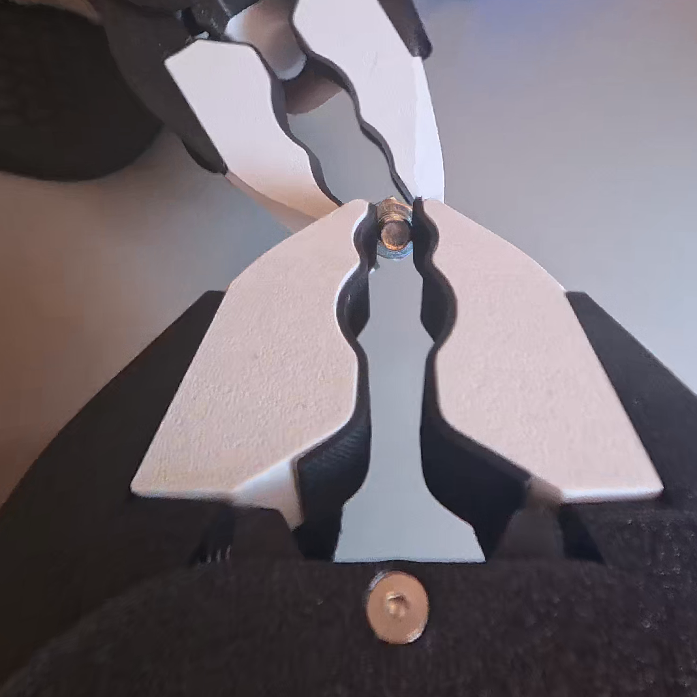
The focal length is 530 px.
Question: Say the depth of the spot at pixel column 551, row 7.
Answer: 27.7 cm

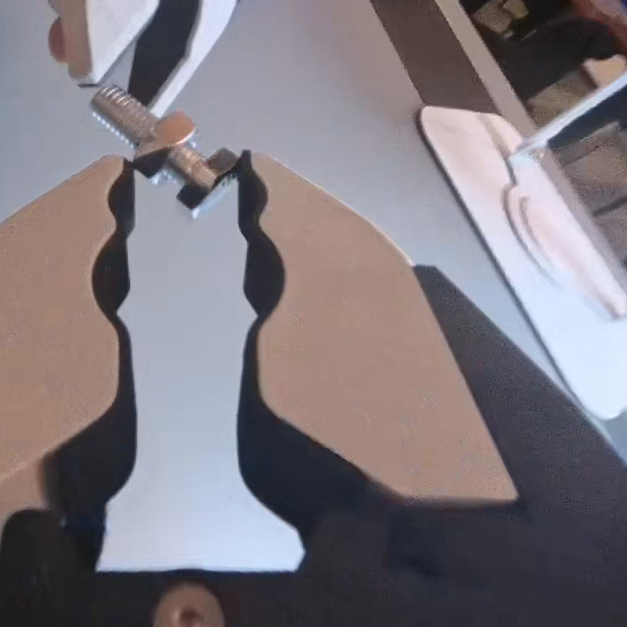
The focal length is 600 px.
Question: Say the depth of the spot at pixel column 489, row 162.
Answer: 47.6 cm

